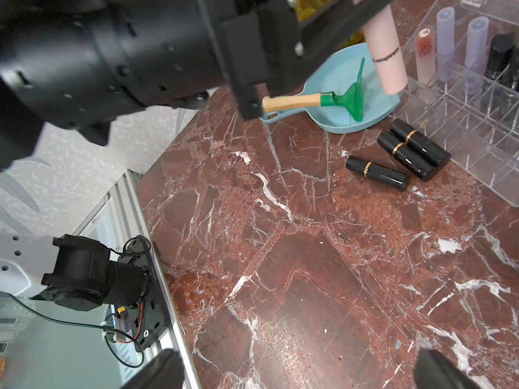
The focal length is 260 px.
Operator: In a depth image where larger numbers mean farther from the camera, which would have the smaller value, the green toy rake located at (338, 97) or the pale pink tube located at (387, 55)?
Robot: the pale pink tube
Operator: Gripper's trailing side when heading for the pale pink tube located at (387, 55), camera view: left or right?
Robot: left
